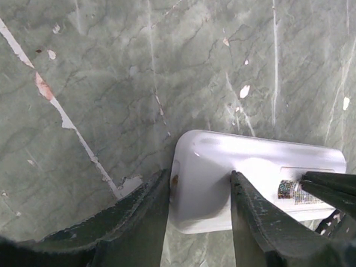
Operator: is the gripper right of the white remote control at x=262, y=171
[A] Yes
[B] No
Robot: [B]
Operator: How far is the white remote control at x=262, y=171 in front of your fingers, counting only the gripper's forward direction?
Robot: 0.010 metres
